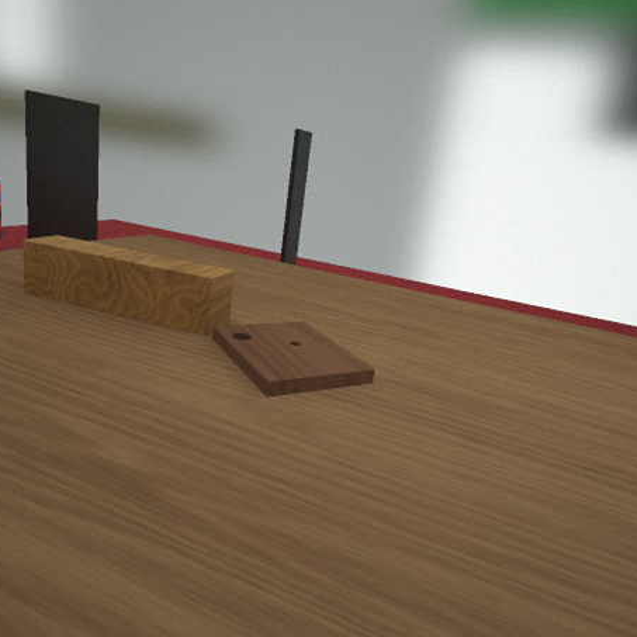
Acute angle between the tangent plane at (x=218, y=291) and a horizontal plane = 90 deg
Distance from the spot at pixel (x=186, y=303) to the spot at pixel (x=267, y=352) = 4 inches
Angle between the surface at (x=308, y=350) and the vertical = 90 deg
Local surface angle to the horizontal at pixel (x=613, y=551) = 0 deg
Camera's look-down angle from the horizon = 17 deg
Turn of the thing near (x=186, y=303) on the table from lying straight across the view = 16 deg
